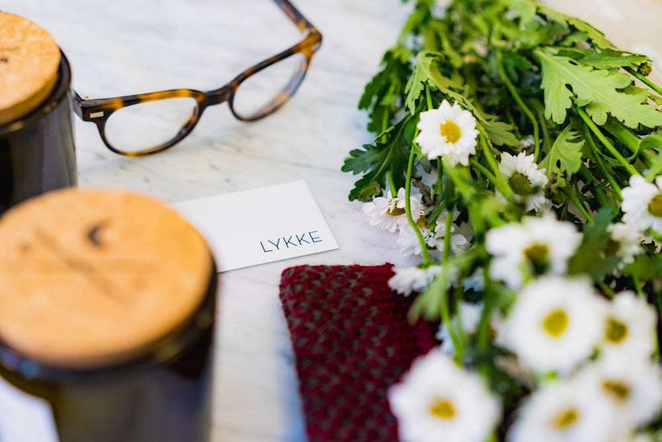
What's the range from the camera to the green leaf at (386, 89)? The depth is 18.1 in.
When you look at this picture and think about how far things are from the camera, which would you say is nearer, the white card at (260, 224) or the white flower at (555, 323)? Should be the white flower.
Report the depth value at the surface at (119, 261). The camera is 11.7 in from the surface at (119, 261).
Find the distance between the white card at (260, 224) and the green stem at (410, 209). 2.7 in or so.
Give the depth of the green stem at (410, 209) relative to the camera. Somewhere near 15.4 in.
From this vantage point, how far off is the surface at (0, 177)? Somewhere near 13.4 in.
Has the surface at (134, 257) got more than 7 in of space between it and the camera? yes
